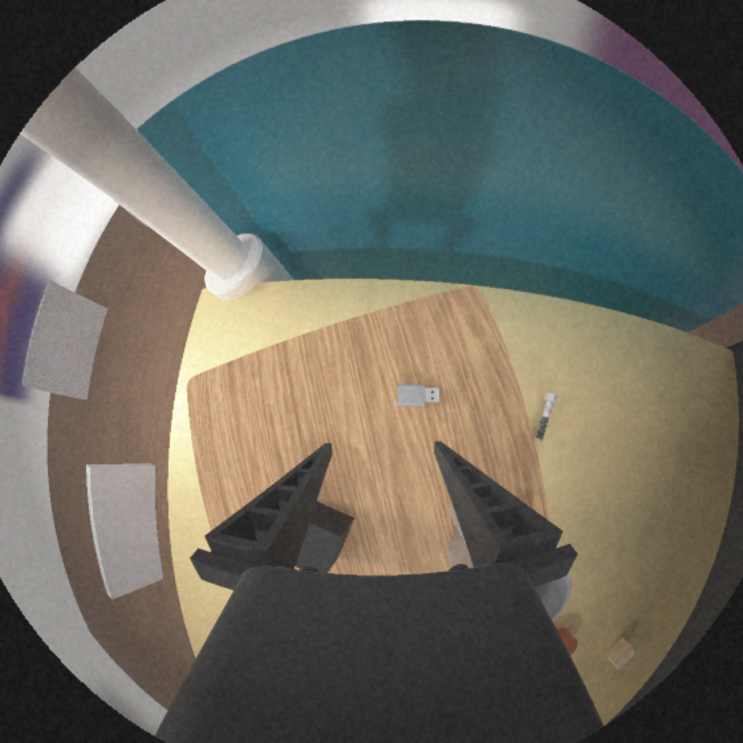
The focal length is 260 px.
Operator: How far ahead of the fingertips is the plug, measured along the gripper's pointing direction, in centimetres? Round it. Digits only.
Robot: 7
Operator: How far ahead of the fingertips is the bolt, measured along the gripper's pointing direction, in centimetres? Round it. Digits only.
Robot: 5
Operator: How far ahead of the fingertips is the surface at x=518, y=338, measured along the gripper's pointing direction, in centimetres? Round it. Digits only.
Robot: 8
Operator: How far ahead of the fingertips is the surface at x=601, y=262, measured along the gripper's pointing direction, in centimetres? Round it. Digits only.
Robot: 12
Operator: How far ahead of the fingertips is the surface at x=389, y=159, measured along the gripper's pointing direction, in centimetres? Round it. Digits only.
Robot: 6
